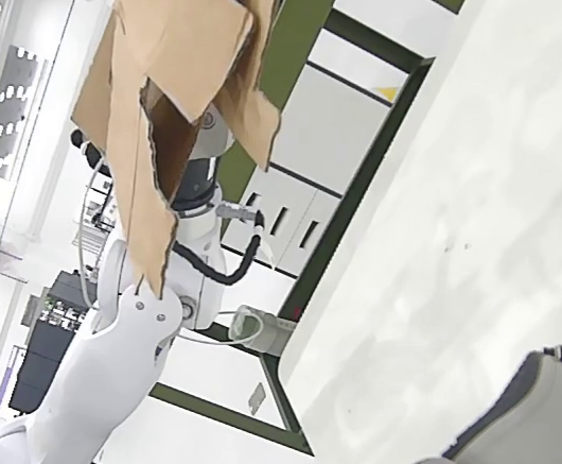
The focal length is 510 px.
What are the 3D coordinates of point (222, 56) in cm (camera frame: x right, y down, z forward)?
(-2.2, -5.6, 17.5)

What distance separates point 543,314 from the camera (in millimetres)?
362

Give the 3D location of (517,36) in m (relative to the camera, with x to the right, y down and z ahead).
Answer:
(0.200, -0.167, 0.517)

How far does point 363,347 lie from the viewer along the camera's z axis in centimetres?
54.5

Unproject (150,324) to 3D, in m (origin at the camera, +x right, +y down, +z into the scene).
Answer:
(-0.115, 0.077, 0.415)

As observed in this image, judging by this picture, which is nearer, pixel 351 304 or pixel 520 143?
pixel 520 143

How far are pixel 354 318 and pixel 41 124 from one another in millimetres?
7022

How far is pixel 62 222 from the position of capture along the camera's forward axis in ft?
20.801

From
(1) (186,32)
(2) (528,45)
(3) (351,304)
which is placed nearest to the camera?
(1) (186,32)

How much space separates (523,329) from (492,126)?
0.661ft

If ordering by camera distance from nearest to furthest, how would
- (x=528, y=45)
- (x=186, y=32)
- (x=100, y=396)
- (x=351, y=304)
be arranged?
(x=186, y=32) → (x=100, y=396) → (x=528, y=45) → (x=351, y=304)

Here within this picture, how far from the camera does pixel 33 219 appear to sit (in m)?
6.410

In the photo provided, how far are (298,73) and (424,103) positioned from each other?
15.5 cm

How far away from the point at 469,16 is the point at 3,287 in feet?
21.772

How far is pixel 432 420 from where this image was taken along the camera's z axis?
40.8 centimetres

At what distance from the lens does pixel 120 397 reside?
0.433 meters

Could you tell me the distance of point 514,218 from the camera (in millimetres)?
426

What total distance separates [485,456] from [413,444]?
1.192 feet

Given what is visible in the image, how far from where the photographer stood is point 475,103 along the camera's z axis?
1.774ft

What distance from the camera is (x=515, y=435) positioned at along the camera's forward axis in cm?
8.6

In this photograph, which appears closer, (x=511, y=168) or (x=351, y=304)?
(x=511, y=168)

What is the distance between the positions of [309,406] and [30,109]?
712.8 cm
